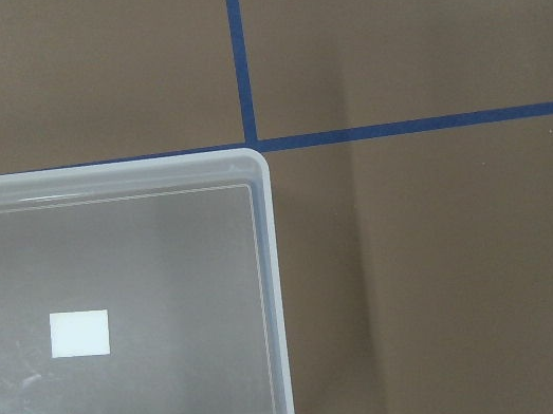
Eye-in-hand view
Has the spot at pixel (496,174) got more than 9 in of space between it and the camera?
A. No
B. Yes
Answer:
B
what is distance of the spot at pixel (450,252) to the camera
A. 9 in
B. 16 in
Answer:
B
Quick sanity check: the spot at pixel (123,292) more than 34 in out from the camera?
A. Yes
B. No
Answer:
B
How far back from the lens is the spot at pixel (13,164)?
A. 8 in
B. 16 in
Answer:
B
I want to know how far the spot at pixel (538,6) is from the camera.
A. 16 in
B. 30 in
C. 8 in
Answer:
A
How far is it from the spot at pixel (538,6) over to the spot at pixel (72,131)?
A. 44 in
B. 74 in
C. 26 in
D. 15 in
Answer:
D
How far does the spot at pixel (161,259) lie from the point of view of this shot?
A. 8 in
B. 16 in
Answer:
B
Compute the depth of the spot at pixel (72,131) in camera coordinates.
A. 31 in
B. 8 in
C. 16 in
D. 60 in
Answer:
C
